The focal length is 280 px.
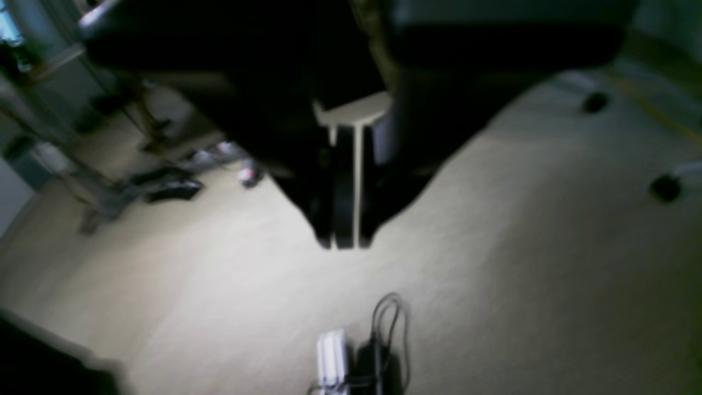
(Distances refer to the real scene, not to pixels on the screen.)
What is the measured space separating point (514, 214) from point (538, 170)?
206 millimetres

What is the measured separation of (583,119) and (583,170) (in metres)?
0.267

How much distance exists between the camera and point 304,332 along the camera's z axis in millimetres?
769

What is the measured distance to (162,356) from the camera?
2.792ft

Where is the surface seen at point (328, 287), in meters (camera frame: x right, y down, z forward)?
(-0.068, 0.276, 0.843)

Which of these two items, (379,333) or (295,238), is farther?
(295,238)

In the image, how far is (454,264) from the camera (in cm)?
79.2

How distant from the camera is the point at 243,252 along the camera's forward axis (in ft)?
3.457

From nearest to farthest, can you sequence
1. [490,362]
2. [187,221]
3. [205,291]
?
[490,362] → [205,291] → [187,221]

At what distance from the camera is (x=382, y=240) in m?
0.908

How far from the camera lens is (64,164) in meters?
1.444

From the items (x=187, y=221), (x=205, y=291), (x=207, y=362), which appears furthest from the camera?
(x=187, y=221)

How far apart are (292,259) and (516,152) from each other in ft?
2.845

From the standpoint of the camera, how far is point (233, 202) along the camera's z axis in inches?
51.75

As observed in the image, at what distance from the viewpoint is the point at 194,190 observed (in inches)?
58.83

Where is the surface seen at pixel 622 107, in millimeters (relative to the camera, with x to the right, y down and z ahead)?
(951, -311, 1034)

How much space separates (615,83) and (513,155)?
537 mm

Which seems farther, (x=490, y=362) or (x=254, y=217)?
(x=254, y=217)

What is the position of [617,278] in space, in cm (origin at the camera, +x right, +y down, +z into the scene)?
(60.5, 18.8, 67.2)

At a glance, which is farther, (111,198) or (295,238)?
(111,198)

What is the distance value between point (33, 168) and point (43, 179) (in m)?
0.111

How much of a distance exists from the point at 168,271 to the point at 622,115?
5.591 feet

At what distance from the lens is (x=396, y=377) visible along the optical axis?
25.27 inches
